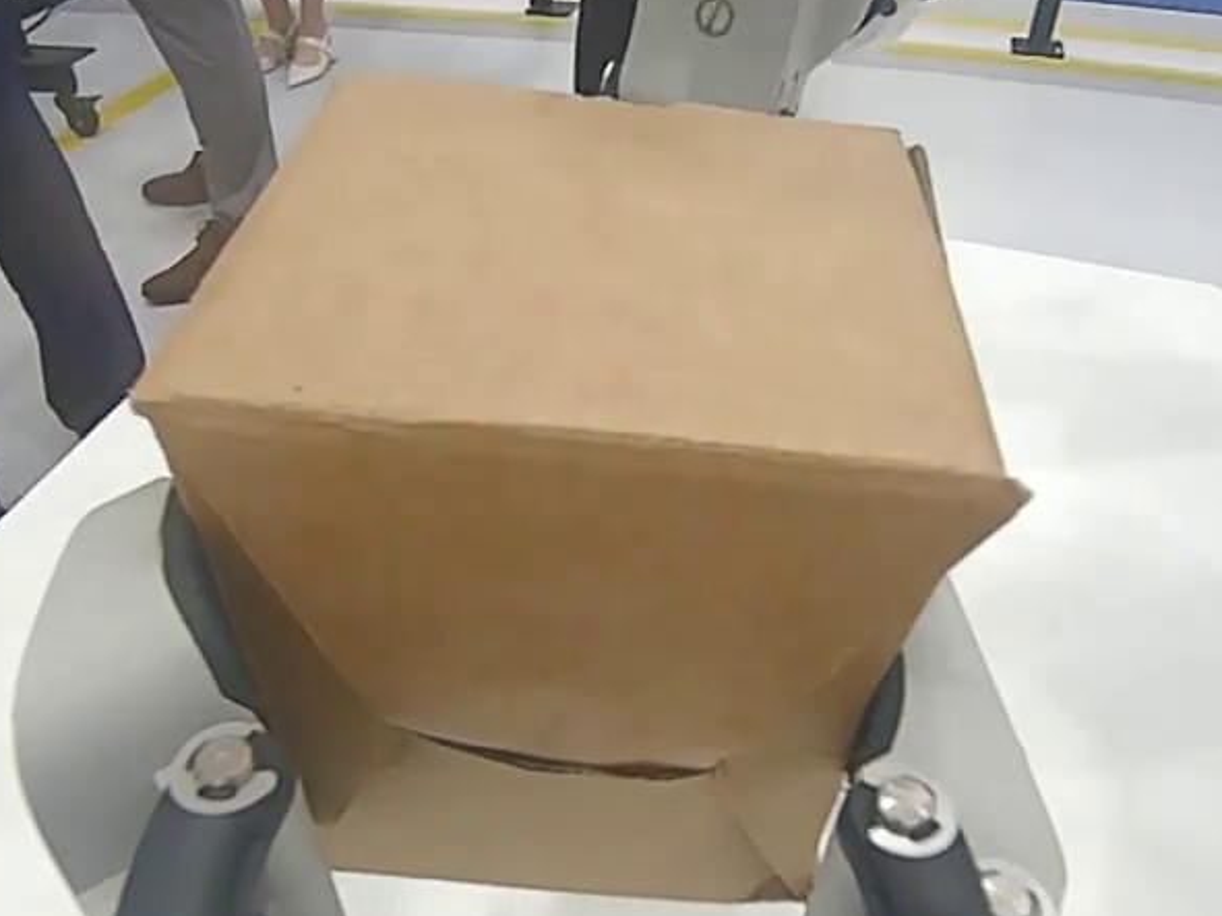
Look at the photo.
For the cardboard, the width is 3.0 inches.
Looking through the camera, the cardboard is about 3.4 inches away.
